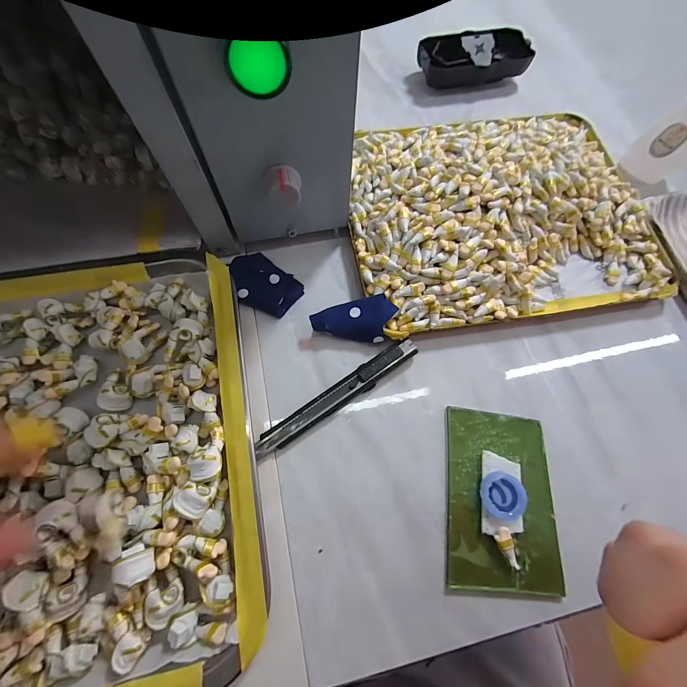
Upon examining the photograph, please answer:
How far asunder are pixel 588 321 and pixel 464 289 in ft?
0.340

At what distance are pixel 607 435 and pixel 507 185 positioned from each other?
0.193m

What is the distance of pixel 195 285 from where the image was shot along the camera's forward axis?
25.2 cm

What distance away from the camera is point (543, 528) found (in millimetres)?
201

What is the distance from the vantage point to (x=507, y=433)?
218 millimetres

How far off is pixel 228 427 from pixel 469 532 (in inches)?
6.39

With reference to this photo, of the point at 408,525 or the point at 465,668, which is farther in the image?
the point at 465,668

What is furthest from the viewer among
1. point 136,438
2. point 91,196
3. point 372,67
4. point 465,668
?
point 372,67

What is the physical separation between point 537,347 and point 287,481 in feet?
0.676

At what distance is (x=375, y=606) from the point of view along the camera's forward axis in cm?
18.8

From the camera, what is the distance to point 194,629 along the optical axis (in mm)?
174

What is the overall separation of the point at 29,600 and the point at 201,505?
0.279 feet

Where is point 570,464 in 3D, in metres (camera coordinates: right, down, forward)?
(0.154, 0.082, 0.219)

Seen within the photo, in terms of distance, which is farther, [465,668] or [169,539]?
[465,668]

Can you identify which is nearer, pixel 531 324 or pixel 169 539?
pixel 169 539

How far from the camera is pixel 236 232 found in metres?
0.243

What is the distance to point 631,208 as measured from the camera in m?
0.266

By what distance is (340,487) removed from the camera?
0.689 feet

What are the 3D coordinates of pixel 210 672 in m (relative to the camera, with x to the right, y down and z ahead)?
(-0.066, 0.164, 0.161)

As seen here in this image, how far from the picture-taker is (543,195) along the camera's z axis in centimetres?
24.9

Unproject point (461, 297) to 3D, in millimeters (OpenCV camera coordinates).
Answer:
(86, -33, 234)

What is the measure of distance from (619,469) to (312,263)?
0.262 m

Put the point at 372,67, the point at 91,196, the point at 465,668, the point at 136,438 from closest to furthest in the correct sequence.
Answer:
the point at 136,438, the point at 91,196, the point at 465,668, the point at 372,67
